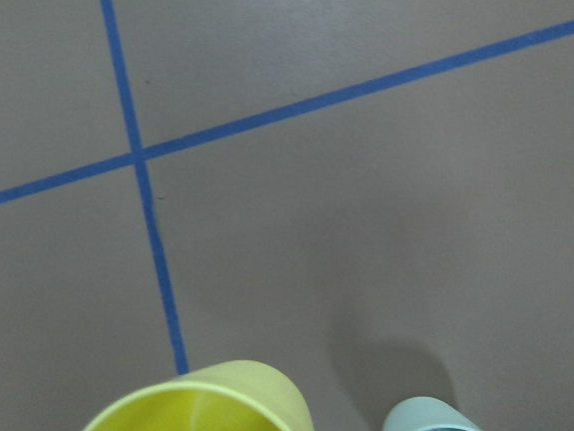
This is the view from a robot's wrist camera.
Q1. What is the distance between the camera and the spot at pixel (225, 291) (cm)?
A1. 36 centimeters

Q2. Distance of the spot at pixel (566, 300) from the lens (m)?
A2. 0.33 meters

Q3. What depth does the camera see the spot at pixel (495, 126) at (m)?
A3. 0.35 meters

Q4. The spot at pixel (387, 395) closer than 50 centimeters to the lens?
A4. yes

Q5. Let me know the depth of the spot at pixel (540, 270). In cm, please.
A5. 34 centimeters

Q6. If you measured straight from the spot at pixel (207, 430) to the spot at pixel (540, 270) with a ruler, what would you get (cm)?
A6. 26 centimeters

